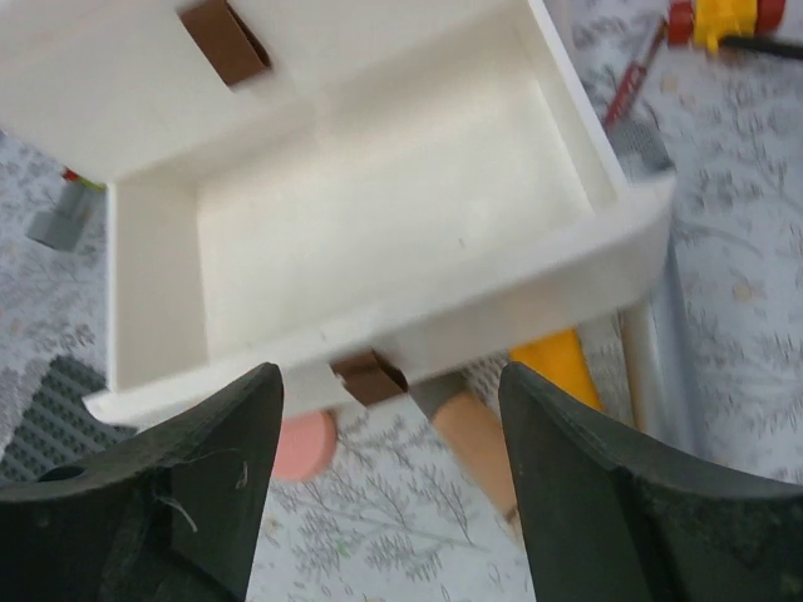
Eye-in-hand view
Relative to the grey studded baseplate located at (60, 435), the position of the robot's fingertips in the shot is higher.
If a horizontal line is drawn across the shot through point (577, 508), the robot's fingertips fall above it.
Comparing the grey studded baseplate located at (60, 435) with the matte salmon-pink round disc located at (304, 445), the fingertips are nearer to the matte salmon-pink round disc.
